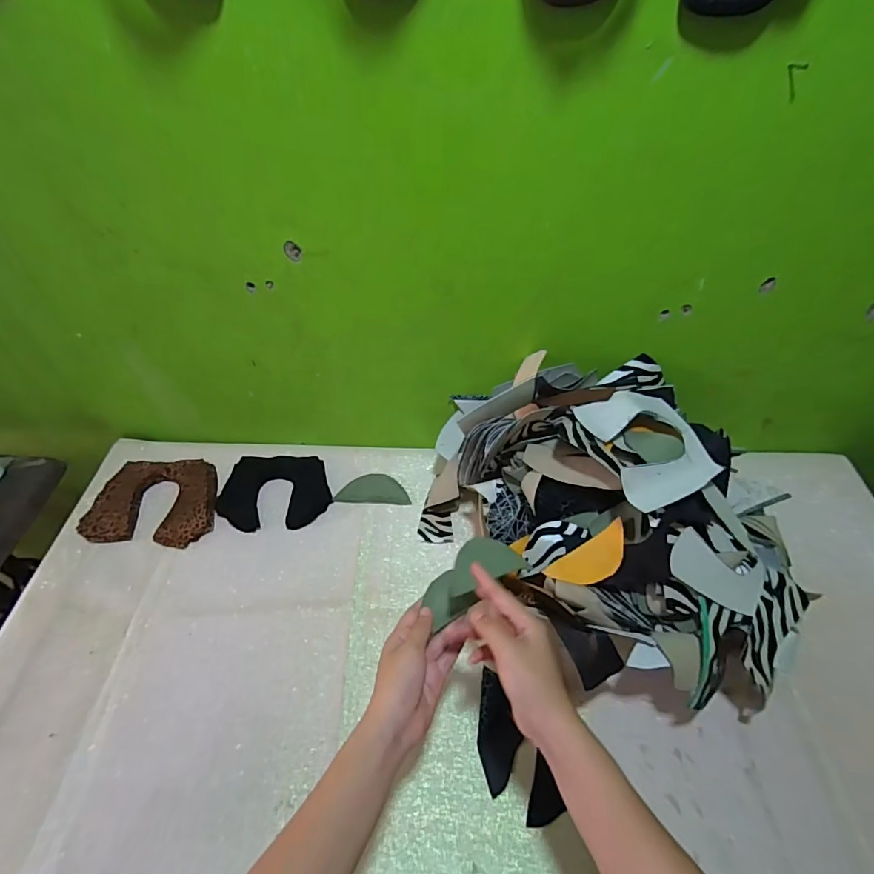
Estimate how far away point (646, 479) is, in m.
0.500
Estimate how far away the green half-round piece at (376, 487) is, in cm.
72.9
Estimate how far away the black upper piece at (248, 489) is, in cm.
72.2
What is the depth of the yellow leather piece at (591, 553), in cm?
51.9
